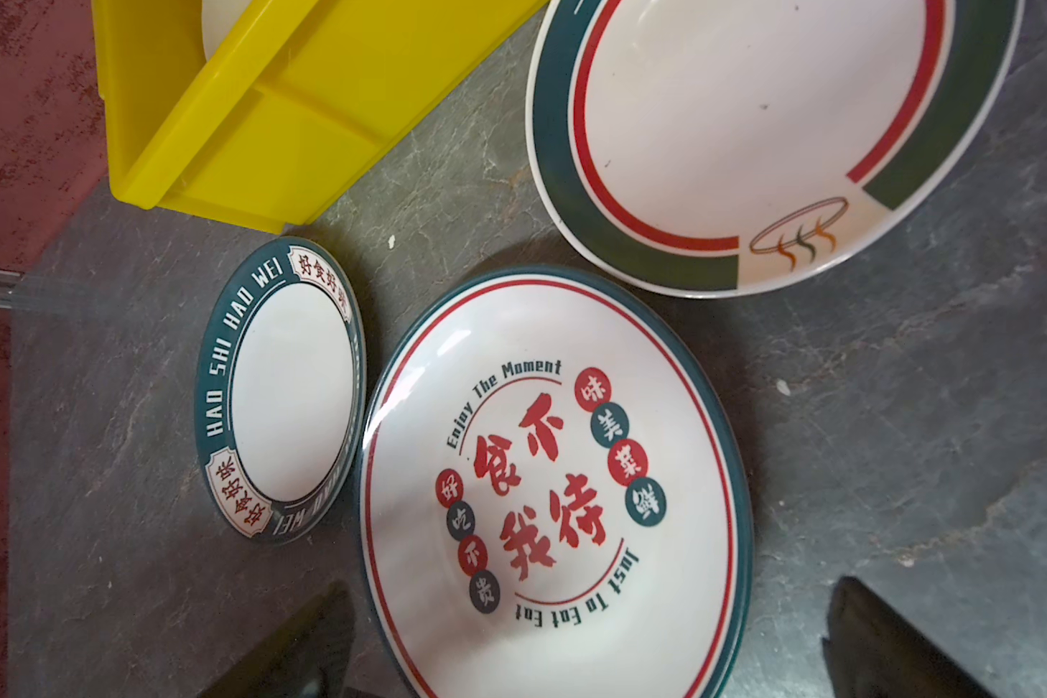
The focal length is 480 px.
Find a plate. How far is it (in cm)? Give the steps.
Position in the image: (767, 68)
Edge pixels: (526, 106), (989, 106)
Size in the image = 989 - 526 = 463 px
Actual size: about 17.1 cm
Distance from the camera = focal length * actual size / size in the image = 480 * 17.1 / 463 = 17.7 cm
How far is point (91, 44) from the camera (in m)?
0.435
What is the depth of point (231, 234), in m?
0.380
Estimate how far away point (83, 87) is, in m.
0.468
